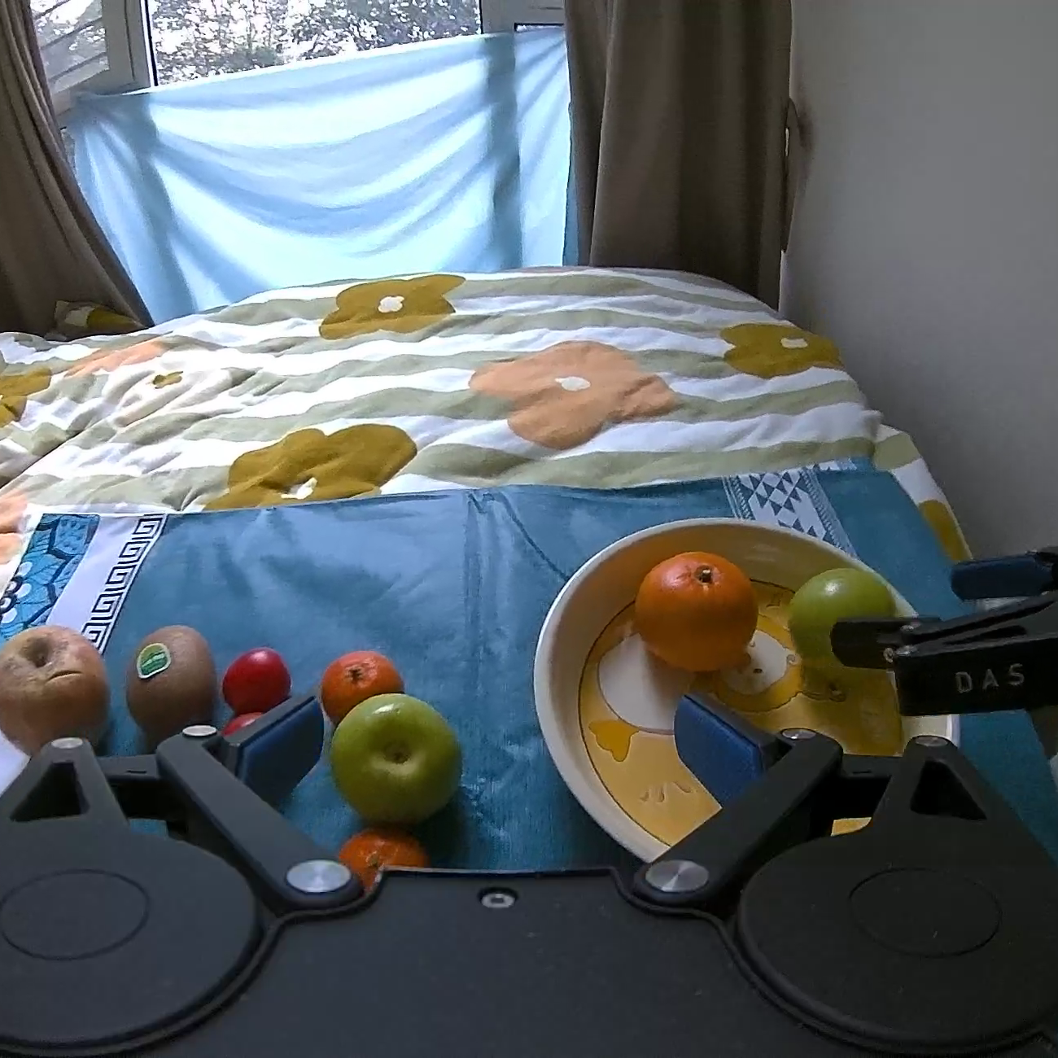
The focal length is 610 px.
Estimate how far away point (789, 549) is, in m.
0.301
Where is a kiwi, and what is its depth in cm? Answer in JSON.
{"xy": [172, 666], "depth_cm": 25.5}
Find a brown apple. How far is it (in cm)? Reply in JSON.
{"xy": [50, 688], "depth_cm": 22.1}
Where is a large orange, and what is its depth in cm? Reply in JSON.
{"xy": [696, 604], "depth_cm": 25.5}
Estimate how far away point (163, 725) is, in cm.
25.0
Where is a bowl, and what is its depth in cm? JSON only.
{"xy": [605, 699], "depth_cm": 26.9}
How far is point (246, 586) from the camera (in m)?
0.339
